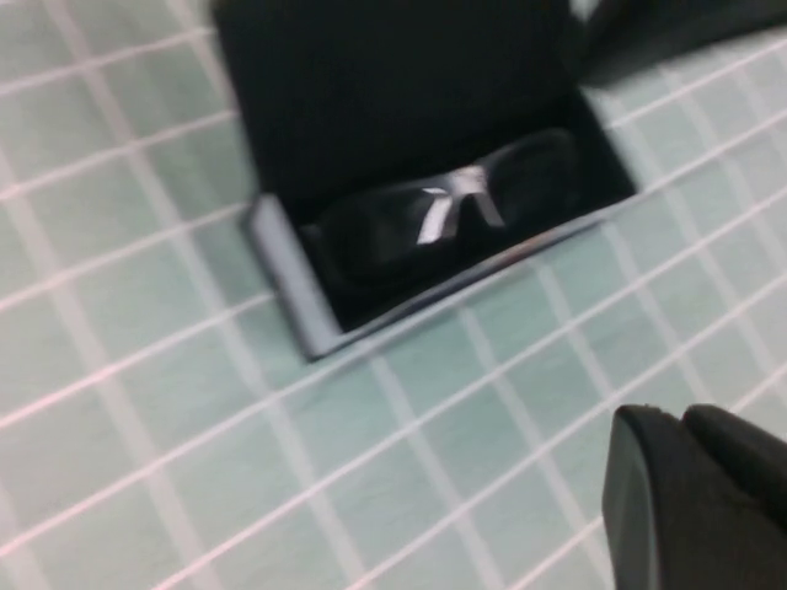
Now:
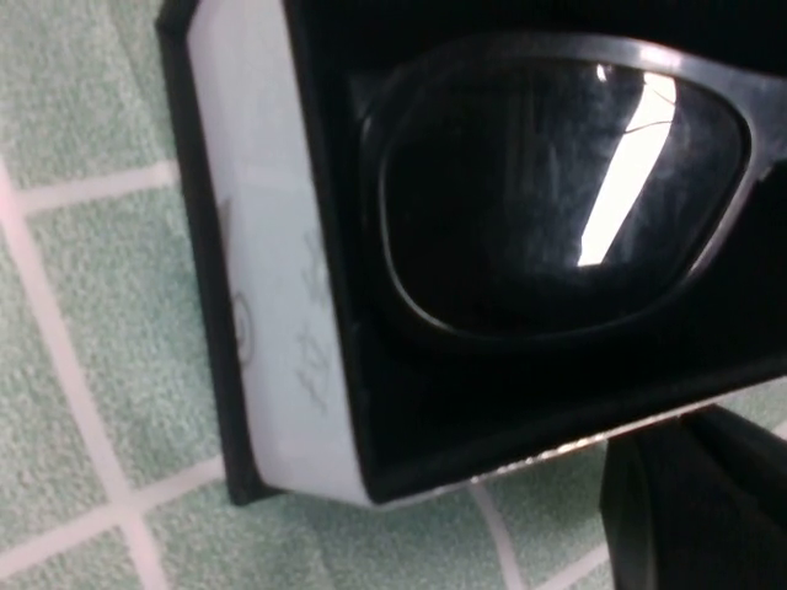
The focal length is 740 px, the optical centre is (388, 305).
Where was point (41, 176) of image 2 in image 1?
[239, 299]
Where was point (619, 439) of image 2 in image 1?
on the gripper
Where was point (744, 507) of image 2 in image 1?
on the gripper
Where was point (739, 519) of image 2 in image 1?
on the gripper
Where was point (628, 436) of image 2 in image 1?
on the gripper
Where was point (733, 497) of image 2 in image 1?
on the gripper
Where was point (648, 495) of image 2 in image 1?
on the gripper
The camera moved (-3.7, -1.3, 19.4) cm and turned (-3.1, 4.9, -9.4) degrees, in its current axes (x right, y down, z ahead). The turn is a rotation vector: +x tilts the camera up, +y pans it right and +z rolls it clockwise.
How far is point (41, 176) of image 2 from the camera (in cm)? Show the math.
Match in image 1: (239, 299)
Lens distortion: small
Corrected for the turn = (239, 299) rotated by (3.1, -4.9, 9.4) degrees = (178, 228)
Shift in x = 178 − 41 = 137 px
Pixels from centre = 178 − 388 = -210 px
Depth = (focal length × move right − pixels from centre × move ahead) ÷ shift = (740 × (-3.7) − (-210) × 19.4) ÷ 137 = (-2738 − (-4074)) ÷ 137 = 1336 ÷ 137 = 9.8 cm
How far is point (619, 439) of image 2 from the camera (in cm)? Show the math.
Match in image 1: it moves with the camera, so can't triangulate
Depth ≈ 10.6 cm
